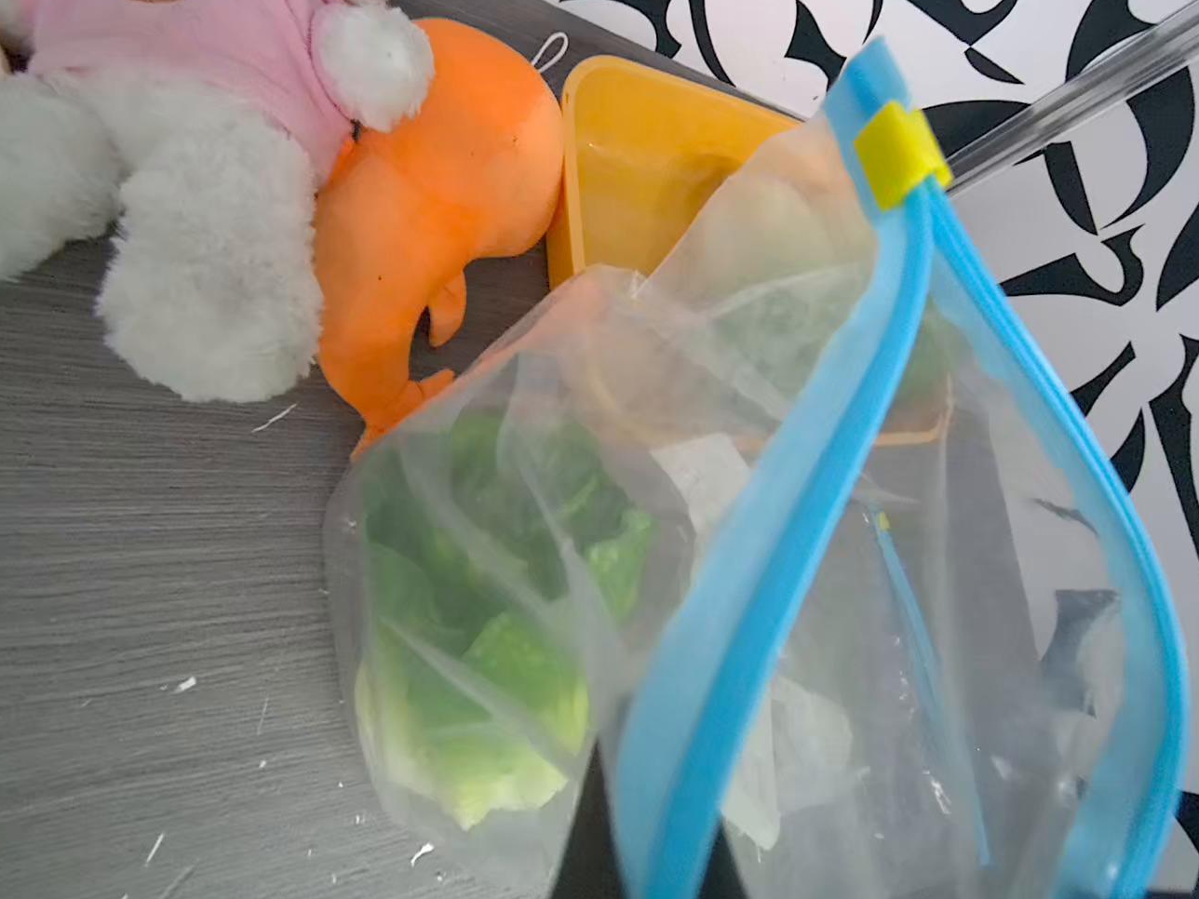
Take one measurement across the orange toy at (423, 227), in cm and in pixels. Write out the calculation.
Real size: about 19.1 cm
Endpoints: (333, 386), (521, 56)
Size in pixels = sqrt((521 - 333)^2 + (386 - 56)^2) = 380 px
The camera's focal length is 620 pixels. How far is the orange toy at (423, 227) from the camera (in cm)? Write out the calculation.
Distance from the camera = focal length * real size / size in pixels = 620 * 19.1 / 380 = 31.2 cm
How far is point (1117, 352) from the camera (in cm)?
63.8
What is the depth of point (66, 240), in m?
0.248
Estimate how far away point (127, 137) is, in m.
0.253
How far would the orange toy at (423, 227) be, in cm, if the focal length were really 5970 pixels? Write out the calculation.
Distance from the camera = focal length * real size / size in pixels = 5970 * 19.1 / 380 = 300.1 cm
